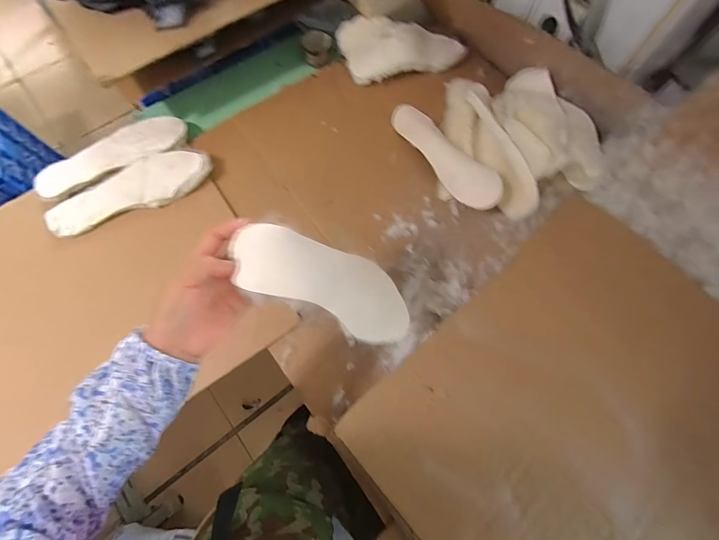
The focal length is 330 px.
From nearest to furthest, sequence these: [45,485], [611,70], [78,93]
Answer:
1. [45,485]
2. [611,70]
3. [78,93]

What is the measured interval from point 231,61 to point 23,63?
163.3 centimetres

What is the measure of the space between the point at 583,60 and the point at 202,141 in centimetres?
69.9

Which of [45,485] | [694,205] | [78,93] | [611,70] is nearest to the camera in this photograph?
[45,485]

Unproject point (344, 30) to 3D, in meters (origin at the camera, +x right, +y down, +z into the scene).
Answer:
(-0.031, -0.502, 0.700)

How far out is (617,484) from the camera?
1.467 ft

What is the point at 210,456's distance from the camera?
1120 mm

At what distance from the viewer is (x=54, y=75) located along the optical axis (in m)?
1.507

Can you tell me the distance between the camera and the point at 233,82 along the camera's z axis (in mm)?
729

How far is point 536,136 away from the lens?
1.809ft

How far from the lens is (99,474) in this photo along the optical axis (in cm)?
26.2

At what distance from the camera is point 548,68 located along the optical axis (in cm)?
61.1

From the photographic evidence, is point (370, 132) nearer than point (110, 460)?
No

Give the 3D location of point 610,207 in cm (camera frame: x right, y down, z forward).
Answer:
(43.0, -10.6, 57.1)

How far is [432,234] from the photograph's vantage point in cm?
59.6

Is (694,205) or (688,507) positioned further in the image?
(694,205)

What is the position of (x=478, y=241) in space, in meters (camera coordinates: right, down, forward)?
(0.207, -0.049, 0.579)

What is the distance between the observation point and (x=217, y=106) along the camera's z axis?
714 mm

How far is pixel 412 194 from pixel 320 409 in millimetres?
396

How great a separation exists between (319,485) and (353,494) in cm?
7.4

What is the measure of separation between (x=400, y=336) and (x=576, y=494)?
309mm

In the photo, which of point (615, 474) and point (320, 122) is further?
point (320, 122)

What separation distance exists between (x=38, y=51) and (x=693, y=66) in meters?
2.416
